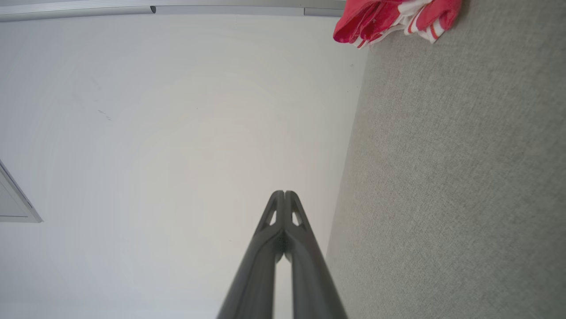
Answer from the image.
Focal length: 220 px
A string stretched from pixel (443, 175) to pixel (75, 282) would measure 105.0 centimetres.
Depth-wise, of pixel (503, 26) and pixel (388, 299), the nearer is pixel (503, 26).
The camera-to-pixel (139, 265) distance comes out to 68.7 centimetres.
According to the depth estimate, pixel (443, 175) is 15.9 centimetres from the camera.
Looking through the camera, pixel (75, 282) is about 68.9 centimetres away.
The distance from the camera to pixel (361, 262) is 30.6 centimetres.
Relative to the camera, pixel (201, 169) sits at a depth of 59.3 centimetres.
